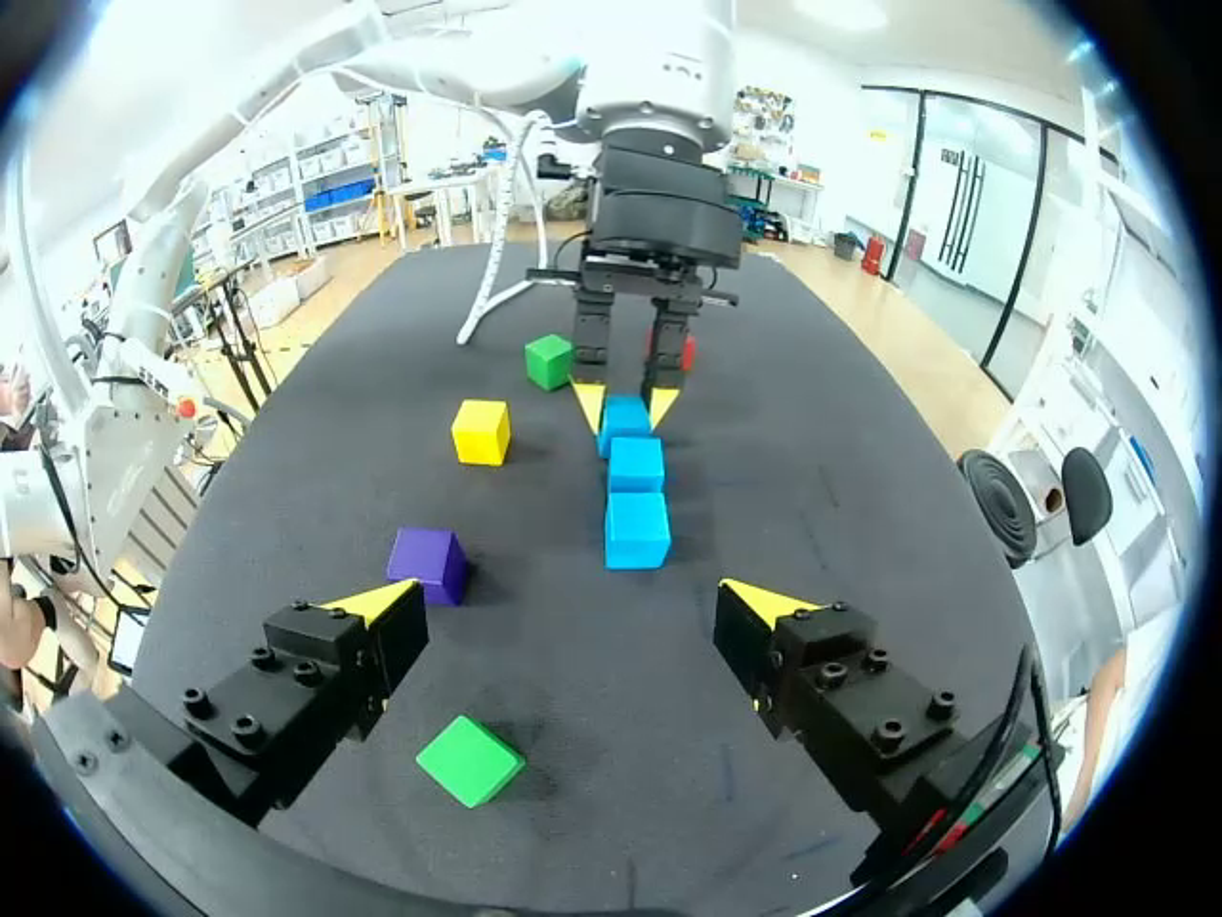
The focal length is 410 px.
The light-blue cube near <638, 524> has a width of 3.1 cm.
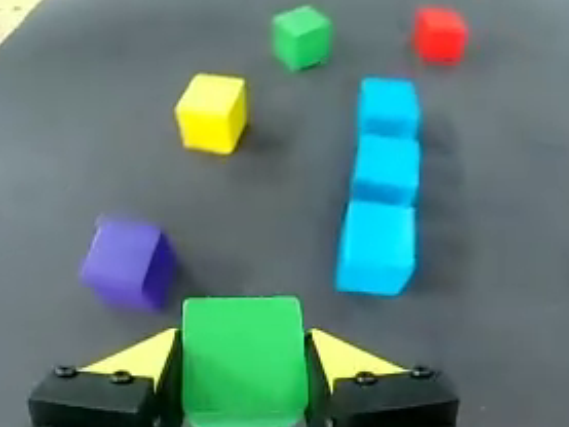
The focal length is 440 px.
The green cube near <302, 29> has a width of 3.8 cm.
